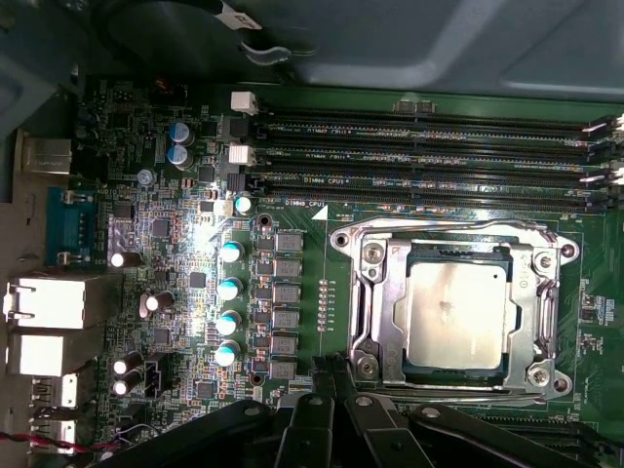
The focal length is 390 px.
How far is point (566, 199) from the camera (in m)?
0.158
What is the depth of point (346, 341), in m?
0.160
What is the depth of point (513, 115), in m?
0.159
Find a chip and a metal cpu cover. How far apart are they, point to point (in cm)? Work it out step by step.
Chip: at (287, 292), depth ≈ 15.4 cm
Metal cpu cover: at (453, 299), depth ≈ 15.3 cm
Difference in the image plane ≈ 6.6 cm
Depth difference = 15.4 − 15.3 = 0.1 cm
Straight-line distance = √(difference in the image plane² + depth difference²) = √(6.6² + 0.1²) = 6.6 cm
